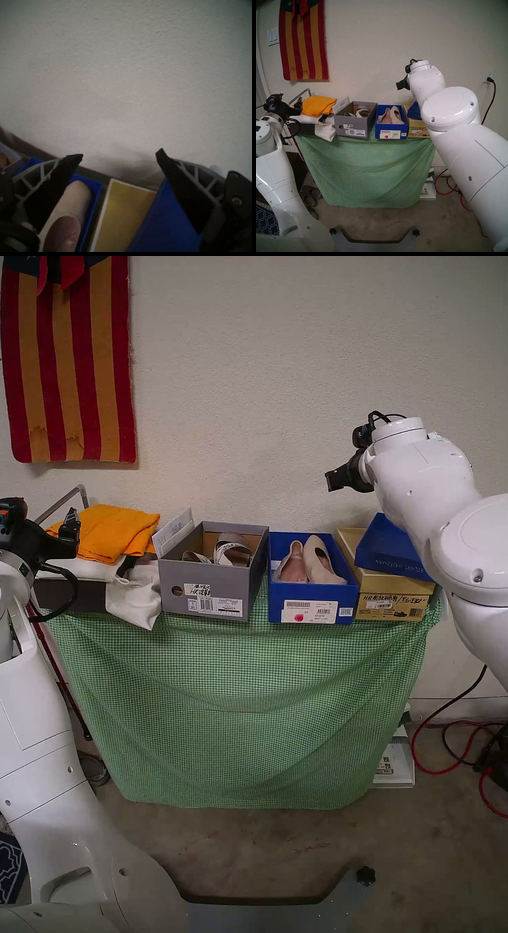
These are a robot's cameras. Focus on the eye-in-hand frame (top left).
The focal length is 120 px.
I need to know if point (x=227, y=128) is closer than 40 cm to the camera. Answer in JSON.
Answer:
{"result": true}
I need to know which is nearer the camera, point (x=71, y=141) or point (x=157, y=108). Answer in JSON.
Answer:
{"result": "point (x=157, y=108)"}
Work out how much farther point (x=74, y=188) lies from the camera than point (x=63, y=160) does. Report lengths in centimetres. Answer in JSON.
Answer:
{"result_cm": 12.8}
Tell me the distance between point (x=19, y=82) and point (x=145, y=124). Report lengths in centimetres. Answer in JSON.
Answer:
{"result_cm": 27.2}
